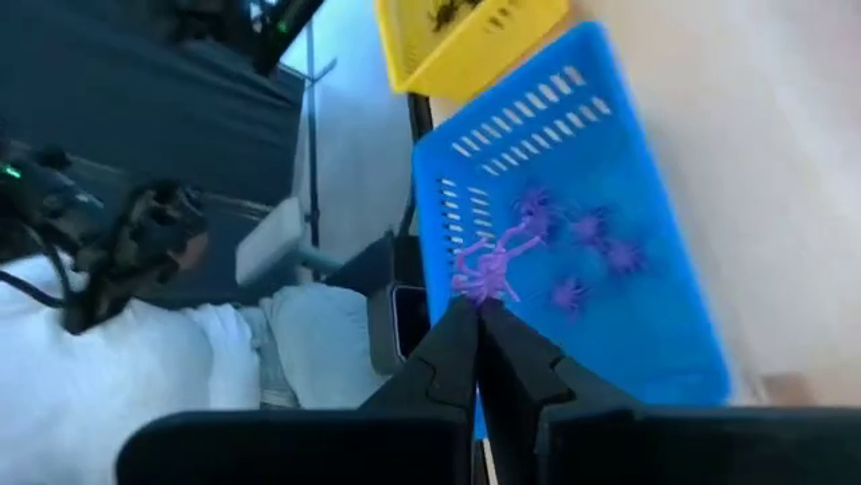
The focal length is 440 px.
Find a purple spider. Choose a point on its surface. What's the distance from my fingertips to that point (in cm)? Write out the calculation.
Where the fingertips would meet: pixel (480, 317), depth ≈ 10.9 cm
Purple spider: pixel (623, 253), depth ≈ 20.6 cm
Ahead = object depth − fingertip depth = 20.6 − 10.9 = 9.7 cm
Right of the fingertips ≈ 7.7 cm
Down from the fingertips ≈ -1.3 cm
Distance = √(ahead² + right² + down²) = √(9.7² + 7.7² + (-1.3)²) = 12.5 cm
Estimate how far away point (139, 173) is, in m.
1.805
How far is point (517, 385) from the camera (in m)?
0.069
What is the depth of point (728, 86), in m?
0.190
